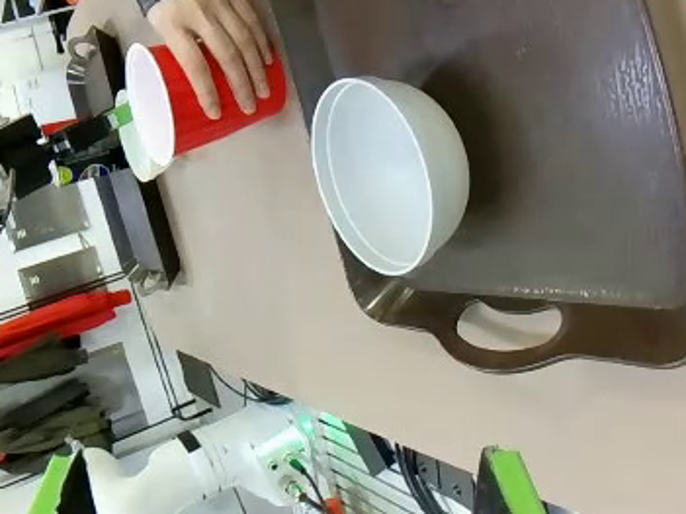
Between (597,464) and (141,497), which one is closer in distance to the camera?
(597,464)

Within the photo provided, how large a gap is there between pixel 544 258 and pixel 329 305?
0.901ft

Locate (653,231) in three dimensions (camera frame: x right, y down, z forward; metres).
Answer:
(0.142, -0.012, 0.304)

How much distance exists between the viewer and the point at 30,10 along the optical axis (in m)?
3.480

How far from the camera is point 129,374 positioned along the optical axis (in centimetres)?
440.4

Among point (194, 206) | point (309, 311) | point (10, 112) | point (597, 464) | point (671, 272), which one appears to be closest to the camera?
point (671, 272)

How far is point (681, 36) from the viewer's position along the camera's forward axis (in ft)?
0.853

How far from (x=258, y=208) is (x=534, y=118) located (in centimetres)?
37.4

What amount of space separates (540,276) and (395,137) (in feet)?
0.398

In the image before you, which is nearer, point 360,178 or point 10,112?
point 360,178

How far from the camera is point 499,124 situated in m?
0.366

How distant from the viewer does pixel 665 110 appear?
271mm

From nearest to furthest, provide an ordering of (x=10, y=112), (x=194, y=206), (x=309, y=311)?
(x=309, y=311) < (x=194, y=206) < (x=10, y=112)

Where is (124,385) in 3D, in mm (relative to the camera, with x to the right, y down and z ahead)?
(-1409, 837, 4388)

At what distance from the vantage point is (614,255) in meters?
0.328

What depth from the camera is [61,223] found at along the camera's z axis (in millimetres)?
4137

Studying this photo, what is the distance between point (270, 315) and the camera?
73.3cm

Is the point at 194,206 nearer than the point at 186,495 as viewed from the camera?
Yes

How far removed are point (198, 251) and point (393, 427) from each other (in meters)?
0.399

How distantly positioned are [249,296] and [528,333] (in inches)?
16.94

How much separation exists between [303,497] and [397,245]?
788 millimetres

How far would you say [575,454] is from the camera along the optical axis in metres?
0.396

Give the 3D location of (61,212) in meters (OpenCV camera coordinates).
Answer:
(-1.730, -0.285, 4.137)
